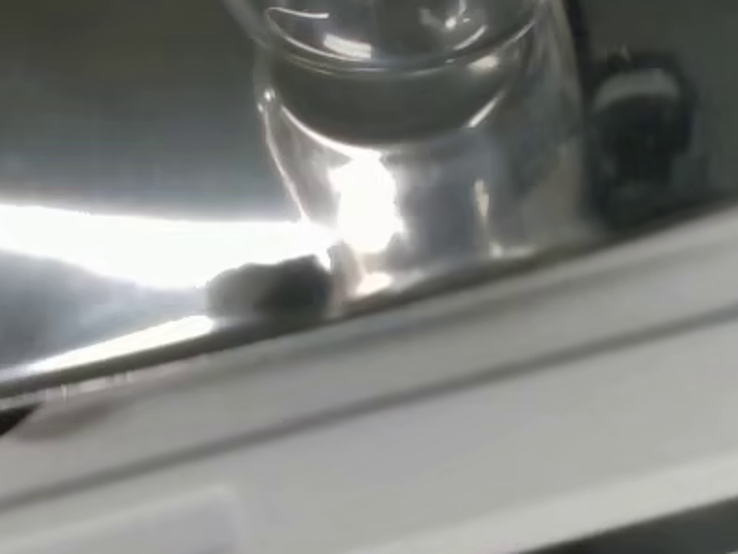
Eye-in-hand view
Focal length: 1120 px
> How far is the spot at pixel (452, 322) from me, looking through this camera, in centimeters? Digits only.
15.1
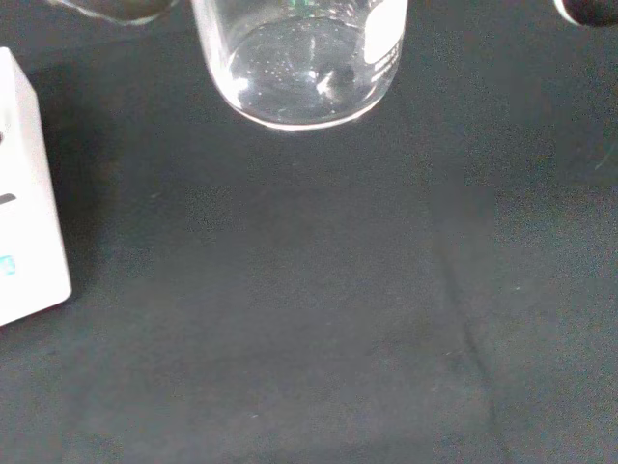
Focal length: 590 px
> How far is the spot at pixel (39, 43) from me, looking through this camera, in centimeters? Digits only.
56.7
